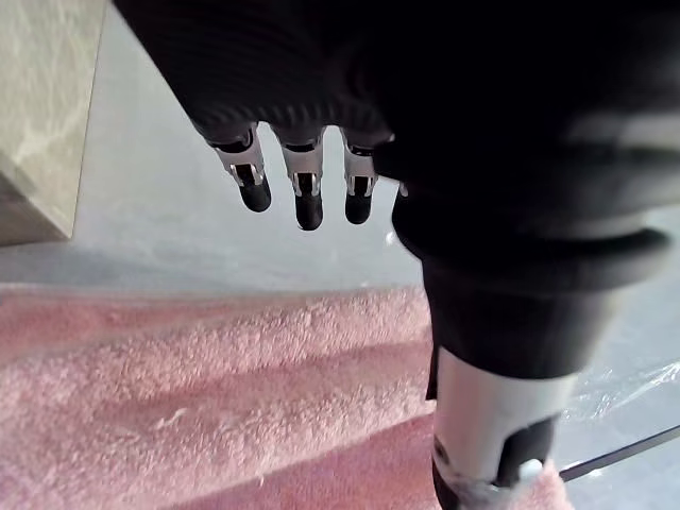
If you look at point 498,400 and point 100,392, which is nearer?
point 498,400

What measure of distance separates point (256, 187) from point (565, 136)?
146 mm

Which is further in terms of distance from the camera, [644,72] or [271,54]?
[271,54]

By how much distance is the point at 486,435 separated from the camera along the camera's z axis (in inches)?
2.93

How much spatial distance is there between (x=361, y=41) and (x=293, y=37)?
13 mm

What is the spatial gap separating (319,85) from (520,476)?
102 millimetres

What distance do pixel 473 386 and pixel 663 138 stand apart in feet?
0.180

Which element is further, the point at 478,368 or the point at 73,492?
the point at 73,492

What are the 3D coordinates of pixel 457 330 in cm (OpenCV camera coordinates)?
(2.3, 1.4, 6.9)

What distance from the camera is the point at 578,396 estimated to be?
0.241 m

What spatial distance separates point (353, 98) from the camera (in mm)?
63

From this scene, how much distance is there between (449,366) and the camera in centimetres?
7.5

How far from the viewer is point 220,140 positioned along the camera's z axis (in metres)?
0.104

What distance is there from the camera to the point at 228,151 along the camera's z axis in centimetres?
12.6

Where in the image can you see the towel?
(211, 415)

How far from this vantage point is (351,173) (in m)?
0.161

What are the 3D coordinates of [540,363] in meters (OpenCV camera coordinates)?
(0.038, 0.019, 0.064)

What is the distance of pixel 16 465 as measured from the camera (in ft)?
0.323
